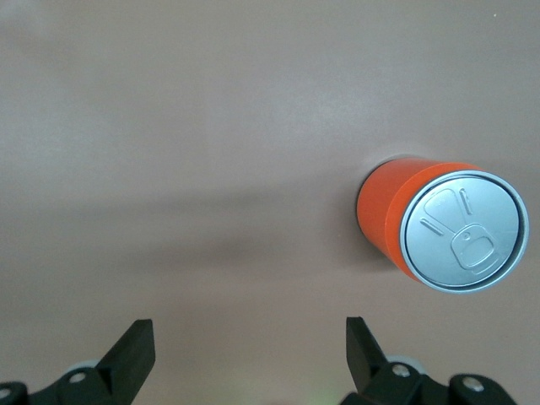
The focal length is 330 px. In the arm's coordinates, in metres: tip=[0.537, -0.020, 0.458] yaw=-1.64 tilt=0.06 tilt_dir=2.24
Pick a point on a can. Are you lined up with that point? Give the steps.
Can: at (439, 227)
Spot straight below the gripper: (275, 197)
Offset right in the image ≈ 0.218 m
Offset up in the image ≈ -0.014 m
Image right, in the arm's axes = (cos(yaw), sin(yaw)) = (cos(-1.64), sin(-1.64)) = (-0.069, -0.998)
Image up, in the arm's axes = (-sin(yaw), cos(yaw)) = (0.998, -0.069)
Move = offset right * image right + offset up * image up = 0.218 * (-0.069, -0.998) + (-0.014) * (0.998, -0.069) = (-0.029, -0.217) m
Goal = tip + move = (0.537, -0.020) + (-0.029, -0.217) = (0.508, -0.237) m
Distance to move = sqrt((-0.029)^2 + (-0.217)^2) = 0.219 m
Lined up (within 0.02 m)? 0.219 >= 0.02, so no
